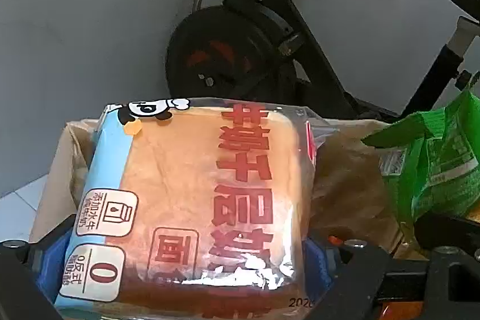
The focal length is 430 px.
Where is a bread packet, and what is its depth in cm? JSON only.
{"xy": [193, 214], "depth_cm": 12.2}
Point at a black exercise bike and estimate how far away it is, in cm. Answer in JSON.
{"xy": [241, 48], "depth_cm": 122.6}
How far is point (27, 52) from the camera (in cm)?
105.1
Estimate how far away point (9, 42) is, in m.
0.994
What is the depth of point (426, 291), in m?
0.072
